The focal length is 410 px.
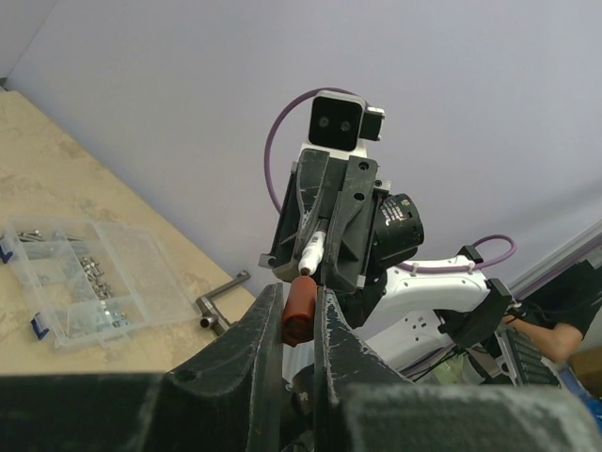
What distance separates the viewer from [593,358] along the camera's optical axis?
2.699m

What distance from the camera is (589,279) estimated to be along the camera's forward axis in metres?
0.813

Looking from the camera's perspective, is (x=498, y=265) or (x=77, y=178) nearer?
(x=77, y=178)

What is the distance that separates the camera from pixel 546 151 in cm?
73.9

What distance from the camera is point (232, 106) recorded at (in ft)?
2.600

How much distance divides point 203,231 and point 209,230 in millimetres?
13

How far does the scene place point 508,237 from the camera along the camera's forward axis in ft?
2.657

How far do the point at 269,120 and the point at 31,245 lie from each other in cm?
44.8

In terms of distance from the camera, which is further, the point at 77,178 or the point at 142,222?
the point at 142,222

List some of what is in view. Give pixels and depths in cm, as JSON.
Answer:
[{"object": "metal L-shaped key", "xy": [208, 306], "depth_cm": 75.4}, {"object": "red marker cap", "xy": [298, 311], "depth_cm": 12.8}]

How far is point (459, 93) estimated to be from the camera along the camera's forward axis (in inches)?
28.49

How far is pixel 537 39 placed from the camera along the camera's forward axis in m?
0.670

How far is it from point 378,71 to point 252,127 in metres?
0.263

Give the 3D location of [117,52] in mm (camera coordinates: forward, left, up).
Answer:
(782, 347, 329)

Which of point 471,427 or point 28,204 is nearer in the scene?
point 471,427

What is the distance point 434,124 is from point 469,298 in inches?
14.97

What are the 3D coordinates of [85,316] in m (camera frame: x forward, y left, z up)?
(0.540, 0.282, -0.119)

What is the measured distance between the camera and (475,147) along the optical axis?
0.755m
